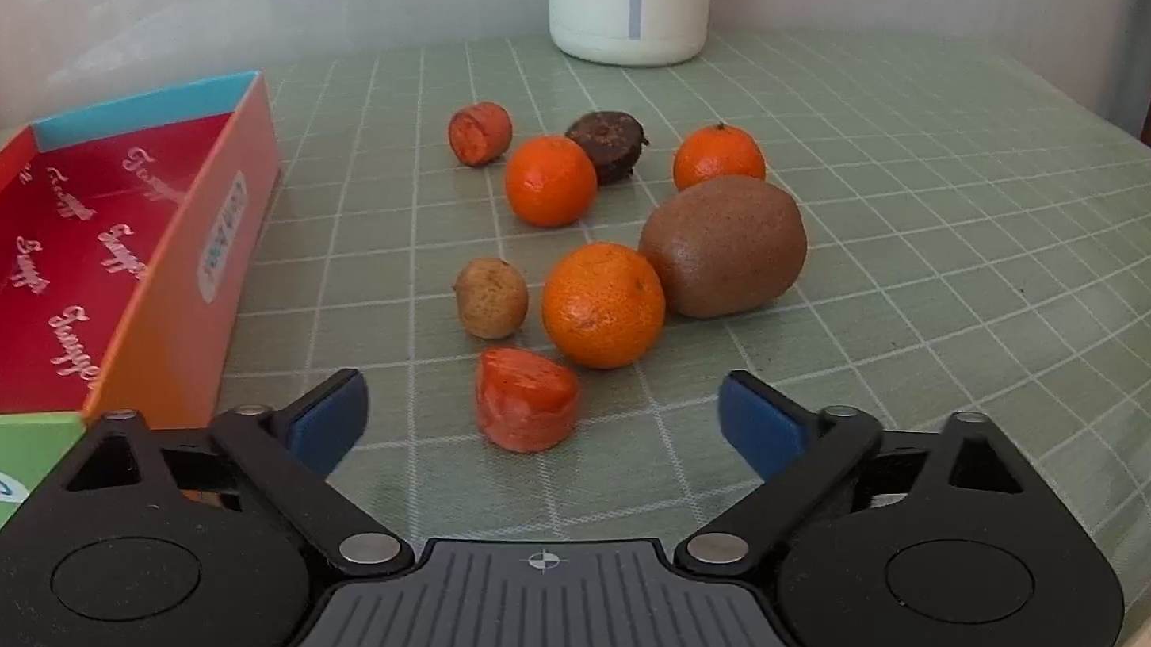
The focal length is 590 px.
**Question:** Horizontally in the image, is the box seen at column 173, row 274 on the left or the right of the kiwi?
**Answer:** left

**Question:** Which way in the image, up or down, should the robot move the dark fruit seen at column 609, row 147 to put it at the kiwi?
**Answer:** down

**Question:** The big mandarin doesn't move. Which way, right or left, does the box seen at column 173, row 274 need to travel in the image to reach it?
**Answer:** right

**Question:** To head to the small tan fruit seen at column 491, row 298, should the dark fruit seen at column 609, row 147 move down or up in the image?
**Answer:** down

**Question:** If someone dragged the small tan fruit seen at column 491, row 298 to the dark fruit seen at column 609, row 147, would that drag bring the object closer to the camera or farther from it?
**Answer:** farther

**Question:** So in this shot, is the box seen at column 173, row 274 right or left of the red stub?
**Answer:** left

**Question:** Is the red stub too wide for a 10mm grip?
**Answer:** yes

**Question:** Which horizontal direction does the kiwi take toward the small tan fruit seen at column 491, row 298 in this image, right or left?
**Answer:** left

